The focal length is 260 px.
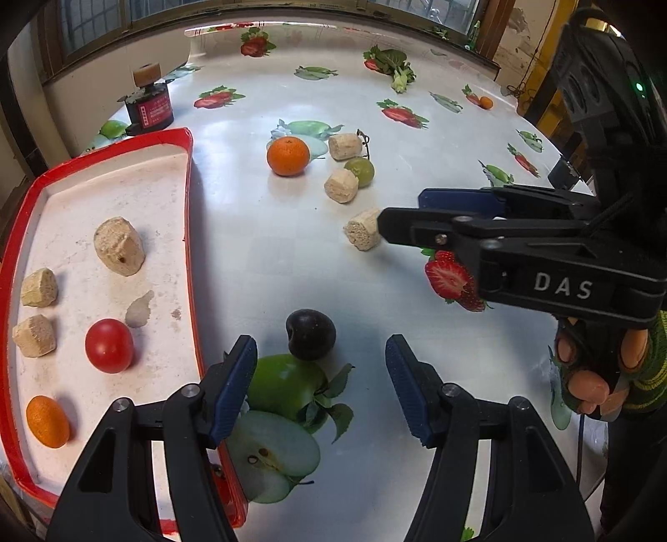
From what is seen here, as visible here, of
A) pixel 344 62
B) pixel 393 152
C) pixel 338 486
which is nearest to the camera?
pixel 338 486

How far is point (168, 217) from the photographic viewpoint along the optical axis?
0.567 feet

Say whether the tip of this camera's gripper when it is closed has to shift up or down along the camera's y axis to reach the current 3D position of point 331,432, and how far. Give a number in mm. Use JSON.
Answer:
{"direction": "down", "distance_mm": 54}

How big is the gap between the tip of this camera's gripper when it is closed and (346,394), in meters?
0.038

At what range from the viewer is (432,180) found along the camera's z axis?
23.7 cm

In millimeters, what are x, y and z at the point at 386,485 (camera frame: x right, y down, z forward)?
(38, 124, 109)

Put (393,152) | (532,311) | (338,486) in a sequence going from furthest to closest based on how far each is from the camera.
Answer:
1. (393,152)
2. (532,311)
3. (338,486)

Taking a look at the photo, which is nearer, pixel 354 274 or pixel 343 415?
pixel 343 415

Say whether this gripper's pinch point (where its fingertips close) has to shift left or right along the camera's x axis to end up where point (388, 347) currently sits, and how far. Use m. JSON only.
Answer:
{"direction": "right", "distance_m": 0.032}

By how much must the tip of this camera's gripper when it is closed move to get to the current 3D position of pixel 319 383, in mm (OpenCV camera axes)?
(-1, 28, 6)

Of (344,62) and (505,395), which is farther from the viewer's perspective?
(344,62)

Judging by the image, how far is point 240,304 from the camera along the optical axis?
0.503ft

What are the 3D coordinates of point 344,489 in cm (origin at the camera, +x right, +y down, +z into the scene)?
(1.3, 12.2, 10.7)

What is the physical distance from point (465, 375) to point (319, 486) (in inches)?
4.64

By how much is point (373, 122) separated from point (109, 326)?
339 mm

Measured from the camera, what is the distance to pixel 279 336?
14.7cm

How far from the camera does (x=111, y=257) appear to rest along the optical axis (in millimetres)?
125

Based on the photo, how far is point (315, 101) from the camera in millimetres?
296

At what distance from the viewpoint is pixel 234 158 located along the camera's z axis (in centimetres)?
21.8

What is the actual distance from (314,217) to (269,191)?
0.148 feet

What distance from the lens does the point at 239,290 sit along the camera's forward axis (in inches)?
6.22

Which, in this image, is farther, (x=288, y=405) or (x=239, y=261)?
(x=239, y=261)

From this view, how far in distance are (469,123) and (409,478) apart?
0.517 metres

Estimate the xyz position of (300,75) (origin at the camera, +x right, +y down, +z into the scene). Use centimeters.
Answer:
(-3.6, -34.8, 35.2)

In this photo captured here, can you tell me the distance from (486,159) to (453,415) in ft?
1.227

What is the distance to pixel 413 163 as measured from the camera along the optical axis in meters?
0.247

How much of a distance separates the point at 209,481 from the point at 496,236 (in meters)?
0.117
